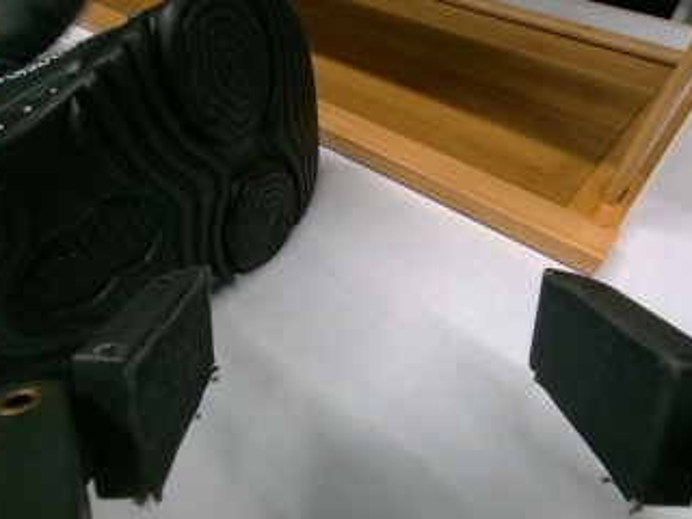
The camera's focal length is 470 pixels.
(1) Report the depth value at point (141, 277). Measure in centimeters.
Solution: Looks like 12.5 centimeters.
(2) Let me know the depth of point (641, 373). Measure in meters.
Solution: The depth is 0.072 meters.
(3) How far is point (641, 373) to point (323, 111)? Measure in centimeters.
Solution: Close to 19.2 centimeters.
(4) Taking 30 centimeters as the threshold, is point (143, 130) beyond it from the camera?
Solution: nope
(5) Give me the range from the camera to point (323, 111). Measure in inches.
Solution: Roughly 9.1 inches.
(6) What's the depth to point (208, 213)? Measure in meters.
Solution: The depth is 0.134 meters.
